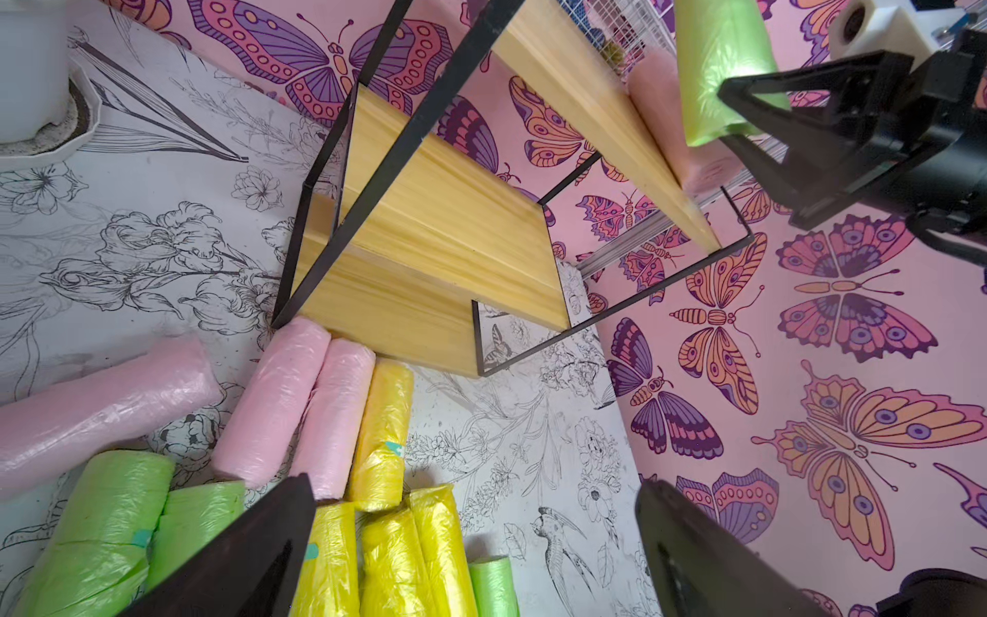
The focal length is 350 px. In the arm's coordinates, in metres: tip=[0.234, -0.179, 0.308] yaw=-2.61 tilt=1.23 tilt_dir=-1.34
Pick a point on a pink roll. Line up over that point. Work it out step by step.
Pink roll: pixel (94, 412)
Going straight down, the gripper lands at: (237, 554)
Offset right in the image ≈ -0.120 m
Offset up in the image ≈ 0.068 m
Image right, in the arm's axes = (cos(yaw), sin(yaw)) = (cos(-2.61), sin(-2.61)) = (-0.862, -0.507)
Image up, in the arm's axes = (-sin(yaw), cos(yaw)) = (0.507, -0.862)
Move = offset right × image right + offset up × image up = -0.120 × (-0.862, -0.507) + 0.068 × (0.507, -0.862) = (0.138, 0.002) m
Goal = tip + move = (0.234, -0.179) + (0.138, 0.002) = (0.372, -0.177) m
Length of the move = √(0.138² + 0.002²) = 0.138 m
Lined up to begin with (within 0.02 m)? 0.138 ≥ 0.02, so no
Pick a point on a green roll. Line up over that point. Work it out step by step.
Green roll: pixel (87, 577)
Going straight down, the gripper lands at: (237, 554)
Offset right in the image ≈ -0.081 m
Offset up in the image ≈ -0.015 m
Image right, in the arm's axes = (cos(yaw), sin(yaw)) = (cos(-2.61), sin(-2.61)) = (-0.862, -0.507)
Image up, in the arm's axes = (-sin(yaw), cos(yaw)) = (0.507, -0.862)
Move = offset right × image right + offset up × image up = -0.081 × (-0.862, -0.507) + (-0.015) × (0.507, -0.862) = (0.062, 0.054) m
Goal = tip + move = (0.234, -0.179) + (0.062, 0.054) = (0.296, -0.125) m
Length of the move = √(0.062² + 0.054²) = 0.082 m
Lined up to begin with (within 0.02 m)? 0.082 ≥ 0.02, so no
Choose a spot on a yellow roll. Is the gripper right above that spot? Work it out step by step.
Yellow roll: pixel (375, 489)
Going straight down, the gripper lands at: (237, 554)
Offset right in the image ≈ 0.090 m
Offset up in the image ≈ 0.049 m
Image right, in the arm's axes = (cos(yaw), sin(yaw)) = (cos(-2.61), sin(-2.61)) = (-0.862, -0.507)
Image up, in the arm's axes = (-sin(yaw), cos(yaw)) = (0.507, -0.862)
Move = offset right × image right + offset up × image up = 0.090 × (-0.862, -0.507) + 0.049 × (0.507, -0.862) = (-0.053, -0.088) m
Goal = tip + move = (0.234, -0.179) + (-0.053, -0.088) = (0.181, -0.267) m
Length of the move = √((-0.053)² + (-0.088)²) = 0.103 m
Lined up (within 0.02 m)? 0.103 ≥ 0.02, so no
